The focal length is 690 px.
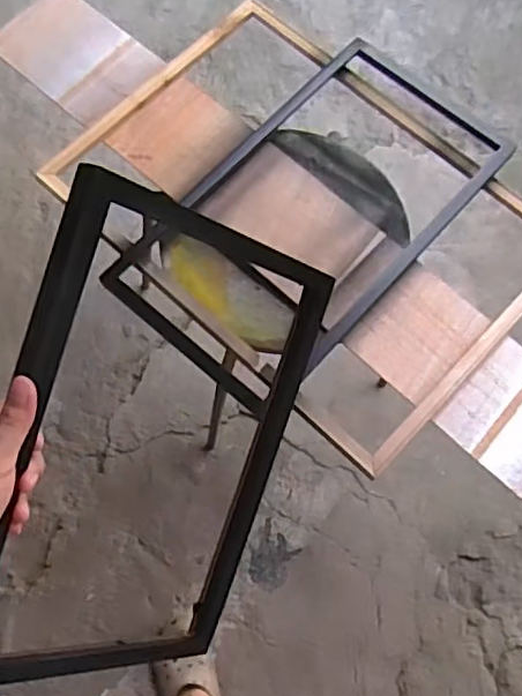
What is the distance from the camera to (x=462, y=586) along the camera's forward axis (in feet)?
4.35

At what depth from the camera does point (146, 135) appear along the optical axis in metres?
1.10

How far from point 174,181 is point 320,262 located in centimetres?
25.8

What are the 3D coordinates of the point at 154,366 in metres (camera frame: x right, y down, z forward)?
(-0.220, 0.038, 1.419)

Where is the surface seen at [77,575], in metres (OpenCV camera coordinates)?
(-0.349, 0.434, 1.285)

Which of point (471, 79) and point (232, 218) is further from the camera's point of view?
point (471, 79)

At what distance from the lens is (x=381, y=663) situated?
1268 mm

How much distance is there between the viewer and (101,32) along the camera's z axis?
1.18 m

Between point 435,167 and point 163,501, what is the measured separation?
949mm

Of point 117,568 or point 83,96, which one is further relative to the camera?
point 117,568

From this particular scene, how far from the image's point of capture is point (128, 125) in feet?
3.63

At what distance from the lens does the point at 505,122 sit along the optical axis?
165.2cm

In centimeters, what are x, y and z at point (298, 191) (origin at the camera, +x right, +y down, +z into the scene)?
(5.6, -23.8, 107.7)

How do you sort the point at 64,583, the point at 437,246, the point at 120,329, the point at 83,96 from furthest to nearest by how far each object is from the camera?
the point at 437,246 → the point at 120,329 → the point at 64,583 → the point at 83,96

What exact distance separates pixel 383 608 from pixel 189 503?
42.0 centimetres

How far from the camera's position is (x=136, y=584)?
1.28 m

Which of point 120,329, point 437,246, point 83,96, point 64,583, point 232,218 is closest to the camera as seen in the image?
point 232,218

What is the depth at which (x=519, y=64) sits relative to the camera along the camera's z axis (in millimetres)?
1715

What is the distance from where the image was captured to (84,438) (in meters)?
1.38

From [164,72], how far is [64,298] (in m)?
0.81

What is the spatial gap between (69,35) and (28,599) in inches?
39.66

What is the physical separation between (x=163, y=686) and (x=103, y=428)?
501 millimetres

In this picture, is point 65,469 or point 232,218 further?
point 65,469
